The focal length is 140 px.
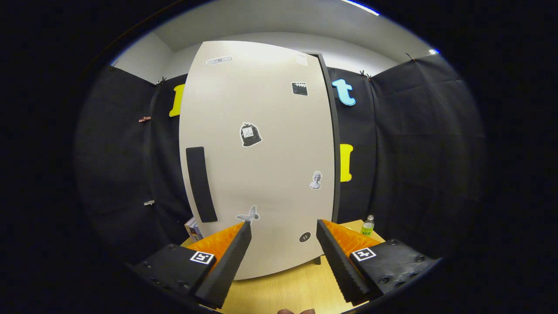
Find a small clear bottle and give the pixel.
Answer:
(367, 225)

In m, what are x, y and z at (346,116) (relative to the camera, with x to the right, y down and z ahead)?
(0.465, -0.384, 0.919)

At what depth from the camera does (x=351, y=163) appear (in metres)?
0.962

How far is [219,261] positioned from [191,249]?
0.078 ft

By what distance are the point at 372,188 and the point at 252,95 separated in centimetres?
117.1

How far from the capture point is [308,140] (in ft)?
0.984

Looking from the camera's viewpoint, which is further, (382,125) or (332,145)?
(382,125)

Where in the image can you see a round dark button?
(305, 237)

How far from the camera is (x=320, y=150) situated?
317 mm

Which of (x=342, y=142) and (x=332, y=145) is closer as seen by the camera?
(x=332, y=145)

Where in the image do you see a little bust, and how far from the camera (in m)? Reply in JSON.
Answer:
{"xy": [316, 180], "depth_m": 0.316}

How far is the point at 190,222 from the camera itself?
476 millimetres

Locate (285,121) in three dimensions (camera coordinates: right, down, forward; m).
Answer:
(0.006, -0.094, 0.273)

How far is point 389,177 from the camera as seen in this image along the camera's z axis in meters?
0.859

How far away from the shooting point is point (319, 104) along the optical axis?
0.311m

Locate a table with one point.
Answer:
(287, 289)

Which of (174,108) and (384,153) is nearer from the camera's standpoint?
(174,108)

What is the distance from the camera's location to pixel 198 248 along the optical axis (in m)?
0.075

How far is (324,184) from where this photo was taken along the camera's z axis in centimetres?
32.8

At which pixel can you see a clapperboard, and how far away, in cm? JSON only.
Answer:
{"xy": [299, 88], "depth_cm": 28.5}

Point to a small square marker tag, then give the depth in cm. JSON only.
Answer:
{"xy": [202, 257], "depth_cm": 6.0}

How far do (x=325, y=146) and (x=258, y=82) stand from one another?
0.222m

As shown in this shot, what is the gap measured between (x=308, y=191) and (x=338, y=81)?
1.043m
